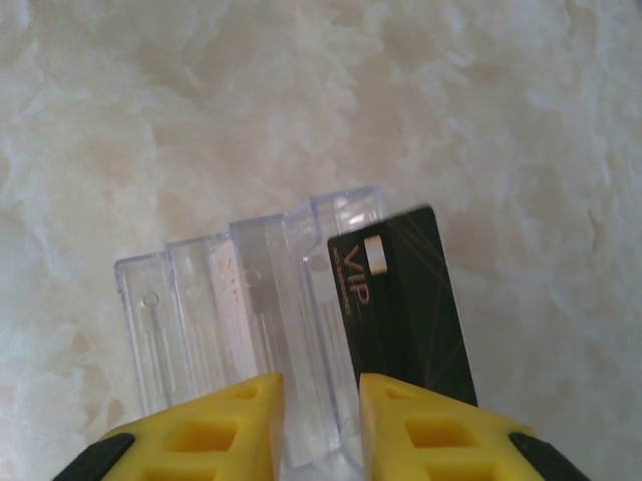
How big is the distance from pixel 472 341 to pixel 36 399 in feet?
0.749

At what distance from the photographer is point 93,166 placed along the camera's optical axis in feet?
0.651

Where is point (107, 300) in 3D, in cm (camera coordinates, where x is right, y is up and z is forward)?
(-10.5, -2.7, 19.2)

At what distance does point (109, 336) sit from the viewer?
19.1 cm

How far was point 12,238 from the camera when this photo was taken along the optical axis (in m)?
0.186

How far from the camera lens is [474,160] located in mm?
250

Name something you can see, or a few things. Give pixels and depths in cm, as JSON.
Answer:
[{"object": "black card", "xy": [401, 302], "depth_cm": 12.0}]

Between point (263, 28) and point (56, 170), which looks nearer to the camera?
point (56, 170)

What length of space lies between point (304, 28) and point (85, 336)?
20.7cm

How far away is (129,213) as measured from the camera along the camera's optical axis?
0.654 feet

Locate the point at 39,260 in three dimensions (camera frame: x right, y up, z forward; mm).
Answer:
(-135, -7, 188)

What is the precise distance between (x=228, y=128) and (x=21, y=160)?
0.102m

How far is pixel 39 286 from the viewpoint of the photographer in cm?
18.6

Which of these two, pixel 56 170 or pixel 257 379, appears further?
pixel 56 170

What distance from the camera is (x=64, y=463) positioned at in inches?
7.08

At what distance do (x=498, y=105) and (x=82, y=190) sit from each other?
253 millimetres

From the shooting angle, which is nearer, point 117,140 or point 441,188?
point 117,140

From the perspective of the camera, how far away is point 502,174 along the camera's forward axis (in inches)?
9.96
